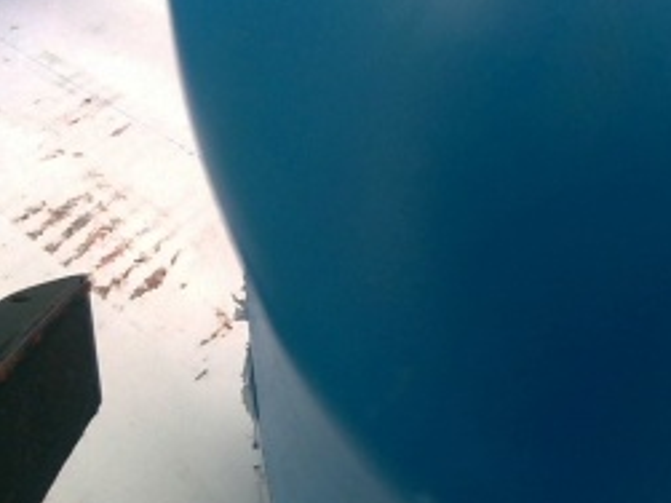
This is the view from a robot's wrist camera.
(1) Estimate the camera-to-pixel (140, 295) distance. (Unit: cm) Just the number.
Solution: 20.9
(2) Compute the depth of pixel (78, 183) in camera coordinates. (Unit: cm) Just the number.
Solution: 24.6
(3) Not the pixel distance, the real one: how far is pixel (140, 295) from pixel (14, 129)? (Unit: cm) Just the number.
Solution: 12.5
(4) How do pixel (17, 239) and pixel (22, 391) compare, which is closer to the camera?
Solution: pixel (22, 391)
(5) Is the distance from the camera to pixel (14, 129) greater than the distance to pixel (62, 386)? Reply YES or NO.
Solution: YES
